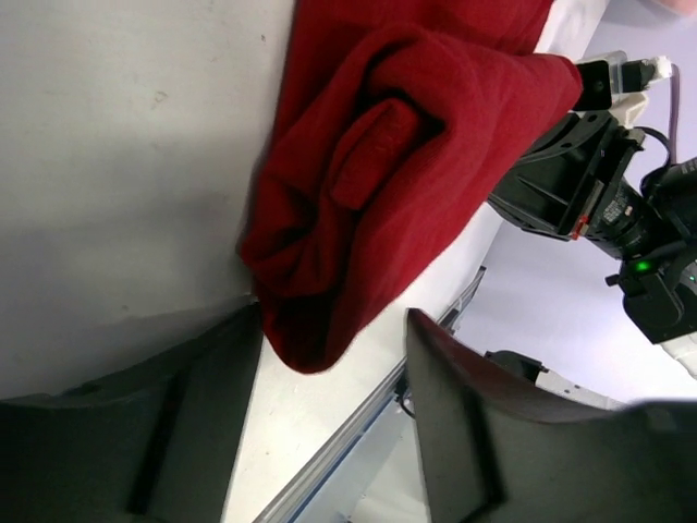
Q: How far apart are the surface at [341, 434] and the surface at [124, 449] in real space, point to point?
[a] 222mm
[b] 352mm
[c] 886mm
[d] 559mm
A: b
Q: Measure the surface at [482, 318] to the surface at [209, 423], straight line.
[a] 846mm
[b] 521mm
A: a
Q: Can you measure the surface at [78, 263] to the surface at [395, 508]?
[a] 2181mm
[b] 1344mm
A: b
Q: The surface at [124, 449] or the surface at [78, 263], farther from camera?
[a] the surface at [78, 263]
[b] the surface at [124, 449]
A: a
